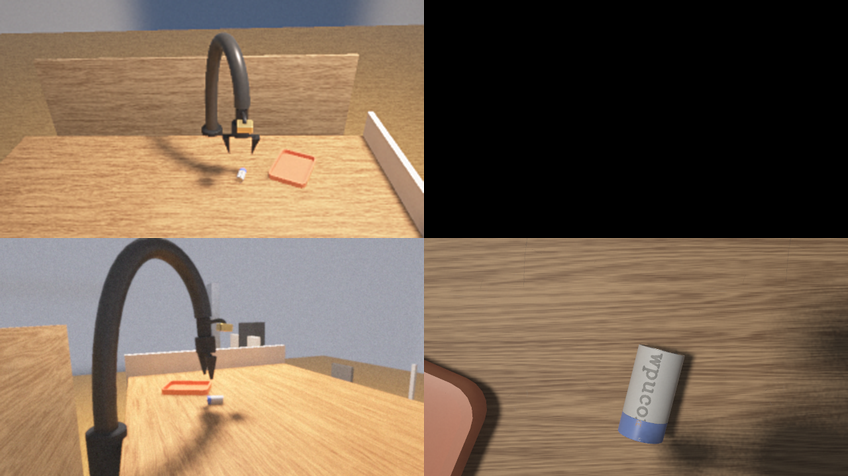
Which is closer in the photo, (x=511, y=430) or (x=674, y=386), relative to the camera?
(x=674, y=386)

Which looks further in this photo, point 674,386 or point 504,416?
point 504,416

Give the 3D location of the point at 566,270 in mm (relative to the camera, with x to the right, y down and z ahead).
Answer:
(-40, -50, 221)

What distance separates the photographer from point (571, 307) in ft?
0.730

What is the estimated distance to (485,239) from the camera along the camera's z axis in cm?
21.9

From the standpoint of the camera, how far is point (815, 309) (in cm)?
22.3

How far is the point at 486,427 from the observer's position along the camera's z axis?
8.97 inches

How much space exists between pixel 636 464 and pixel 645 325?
0.083 meters

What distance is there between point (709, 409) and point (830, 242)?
119 millimetres

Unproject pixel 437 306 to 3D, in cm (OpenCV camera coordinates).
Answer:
(-11.5, -2.9, 22.2)

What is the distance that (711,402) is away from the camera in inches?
8.95

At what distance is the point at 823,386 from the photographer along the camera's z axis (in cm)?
22.7

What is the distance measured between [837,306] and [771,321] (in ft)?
0.129

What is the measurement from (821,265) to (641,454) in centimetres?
15.3

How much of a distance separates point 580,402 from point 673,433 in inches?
2.29

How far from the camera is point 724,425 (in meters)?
0.228

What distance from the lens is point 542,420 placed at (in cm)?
22.8

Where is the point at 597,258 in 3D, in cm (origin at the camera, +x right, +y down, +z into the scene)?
(-2.2, -5.6, 22.0)

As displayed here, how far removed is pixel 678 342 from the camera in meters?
0.224
